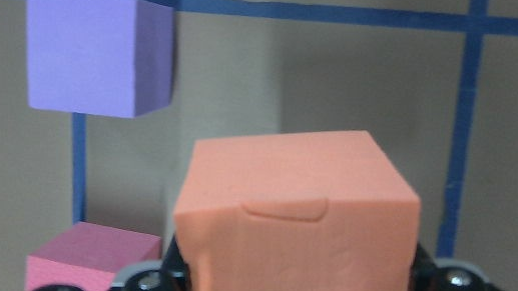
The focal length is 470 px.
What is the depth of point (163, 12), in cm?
28.1
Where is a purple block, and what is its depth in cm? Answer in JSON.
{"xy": [100, 50], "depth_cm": 24.6}
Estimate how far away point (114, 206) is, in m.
0.320
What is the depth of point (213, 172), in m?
0.134
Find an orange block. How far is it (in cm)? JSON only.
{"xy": [296, 225], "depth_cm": 11.6}
